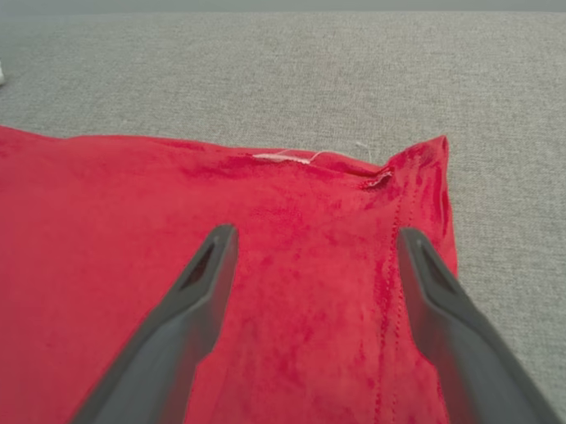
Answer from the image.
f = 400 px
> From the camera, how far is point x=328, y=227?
~0.17 m
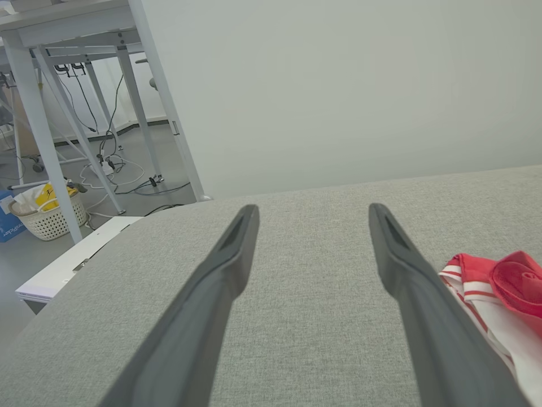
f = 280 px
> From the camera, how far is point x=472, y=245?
~0.27 m
